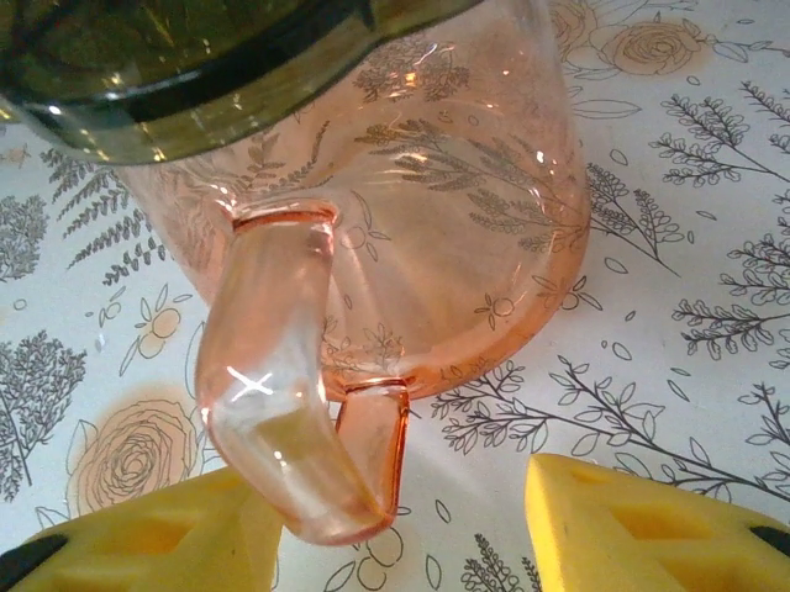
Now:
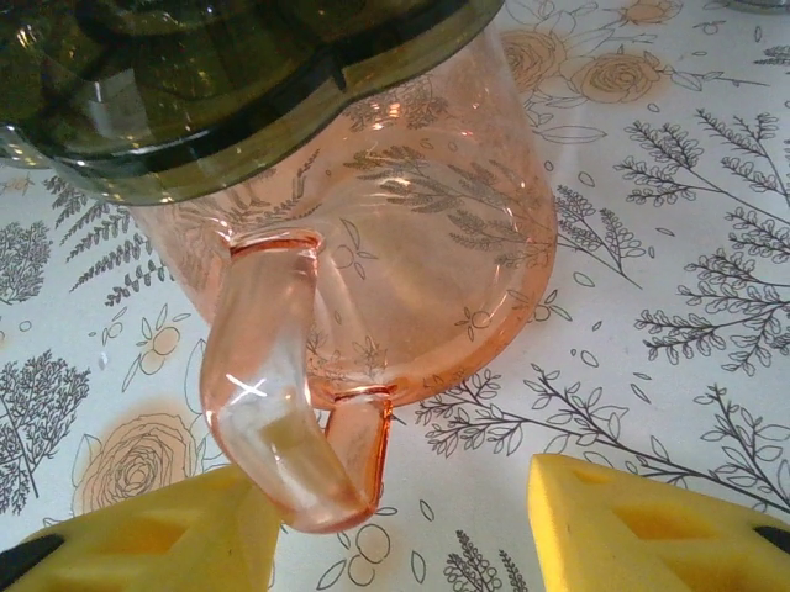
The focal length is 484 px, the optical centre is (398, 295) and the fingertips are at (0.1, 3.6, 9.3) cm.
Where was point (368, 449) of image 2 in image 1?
[385, 446]
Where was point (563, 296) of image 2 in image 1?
[593, 283]
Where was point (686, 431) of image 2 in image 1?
[730, 433]
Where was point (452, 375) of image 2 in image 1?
[472, 367]
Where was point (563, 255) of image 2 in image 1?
[593, 240]
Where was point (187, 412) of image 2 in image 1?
[187, 399]
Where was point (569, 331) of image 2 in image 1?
[600, 321]
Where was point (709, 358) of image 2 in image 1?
[755, 353]
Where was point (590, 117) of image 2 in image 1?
[623, 90]
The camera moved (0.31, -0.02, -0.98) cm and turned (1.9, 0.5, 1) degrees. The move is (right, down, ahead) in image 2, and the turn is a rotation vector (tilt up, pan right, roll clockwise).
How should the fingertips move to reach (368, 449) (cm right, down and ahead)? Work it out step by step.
In image 1: (385, 446)
Lens distortion: small
With the camera's turn undone = (385, 446) rotated by (-1.9, -0.5, -1) degrees = (383, 464)
Parallax in x = 383 - 368 = 15 px
Pixels from centre = 383 - 398 = -15 px
Depth = (focal length * move right - pixels from centre * move ahead) / parallax = (484 * 0.31 - (-15) * (-0.98)) / 15 = (150.04 - 14.7) / 15 = 135.34 / 15 = 9.0 cm
Right of the camera = (x - centre x) * depth / focal length = (368 - 398) * 9.0 / 484 = -0.6 cm
Down from the camera = (y - centre y) * depth / focal length = (449 - 295) * 9.0 / 484 = 2.9 cm
From the fingertips = (right, down, depth) - fingertips = (-0.6, 2.9, 9.0) - (0.1, 3.6, 9.3) = (-0.7, -0.7, -0.3) cm
If I closed now, would that point be between the fingertips? yes
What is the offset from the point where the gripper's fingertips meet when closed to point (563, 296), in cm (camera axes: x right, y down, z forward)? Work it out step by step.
In image 1: (593, 283)
Lens distortion: small
With the camera's turn undone = (593, 283) rotated by (-1.9, -0.5, -1) degrees = (588, 296)
Parallax in x = 588 - 563 = 25 px
Pixels from centre = 588 - 398 = 190 px
Depth = (focal length * move right - pixels from centre * move ahead) / parallax = (484 * 0.31 - 190 * (-0.98)) / 25 = (150.04 - (-186.2)) / 25 = 336.24 / 25 = 13.4 cm
Right of the camera = (x - centre x) * depth / focal length = (563 - 398) * 13.4 / 484 = 4.6 cm
Down from the camera = (y - centre y) * depth / focal length = (296 - 295) * 13.4 / 484 = 0.0 cm
From the fingertips = (right, down, depth) - fingertips = (4.6, 0.0, 13.4) - (0.1, 3.6, 9.3) = (4.5, -3.6, 4.1) cm
If I closed now, would that point be between the fingertips? no
